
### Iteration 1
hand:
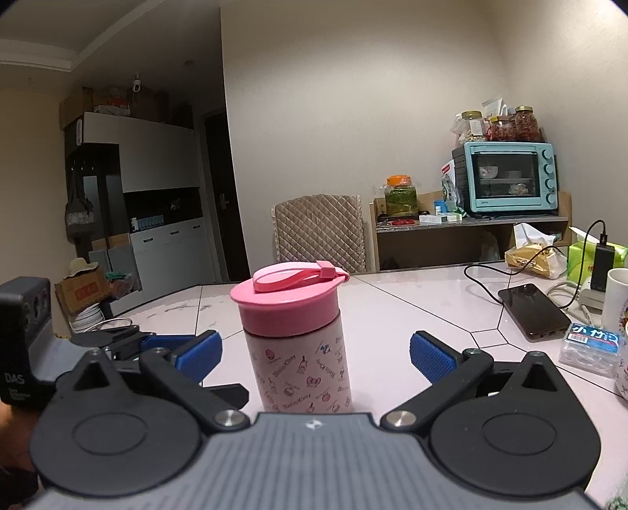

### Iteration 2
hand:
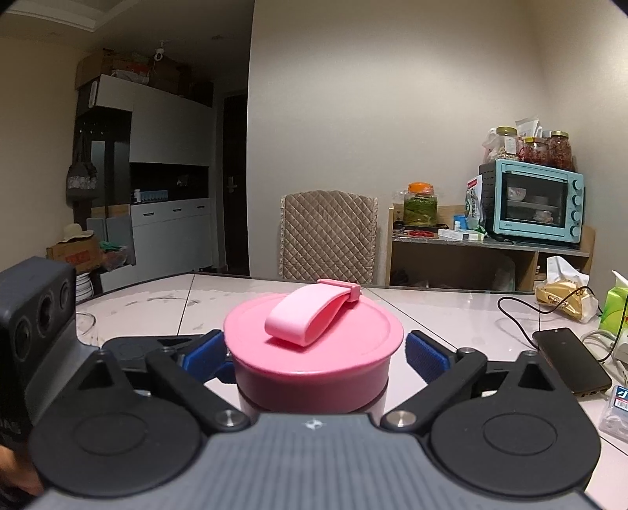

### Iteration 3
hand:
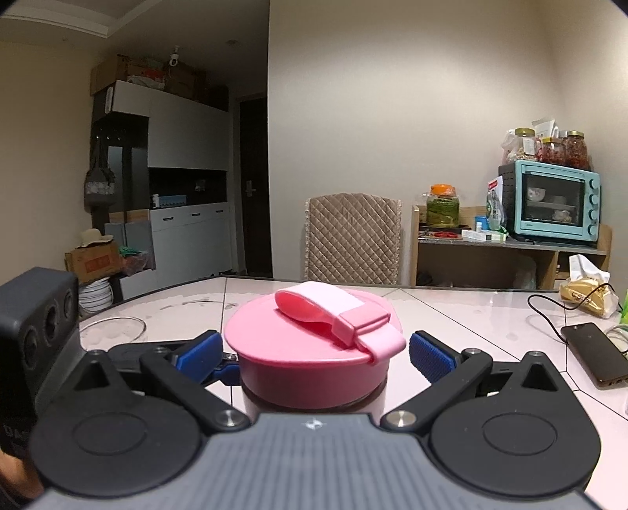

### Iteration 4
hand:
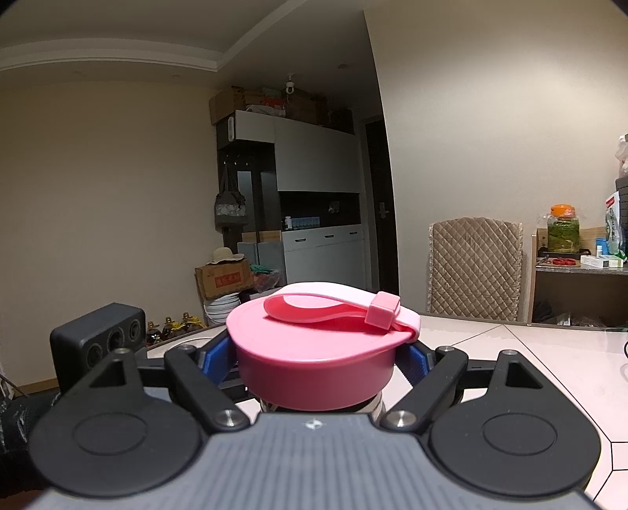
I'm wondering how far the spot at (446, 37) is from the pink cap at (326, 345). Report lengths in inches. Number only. 62.7
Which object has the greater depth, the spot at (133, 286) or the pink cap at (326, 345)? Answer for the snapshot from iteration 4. spot at (133, 286)
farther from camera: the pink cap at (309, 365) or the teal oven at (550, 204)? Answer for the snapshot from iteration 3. teal oven
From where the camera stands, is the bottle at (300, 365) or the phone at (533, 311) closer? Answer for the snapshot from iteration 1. bottle
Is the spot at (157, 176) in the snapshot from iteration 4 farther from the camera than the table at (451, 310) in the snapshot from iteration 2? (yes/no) Yes
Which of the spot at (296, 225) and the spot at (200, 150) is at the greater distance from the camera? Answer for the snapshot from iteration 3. spot at (200, 150)
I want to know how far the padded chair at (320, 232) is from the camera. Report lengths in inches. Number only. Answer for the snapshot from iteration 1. 50.4
